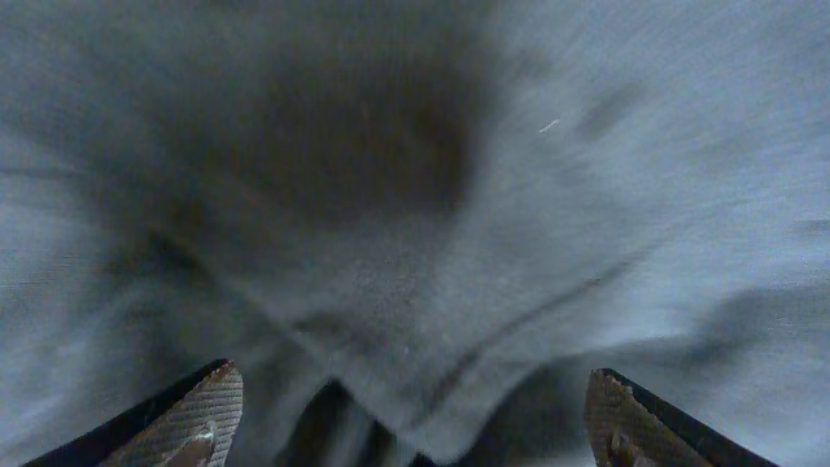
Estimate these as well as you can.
<question>How should I move — left/right, up/down — so the gripper aims at the garment at (431,205)? I need it in mm.</question>
<answer>right: 5, up: 26</answer>
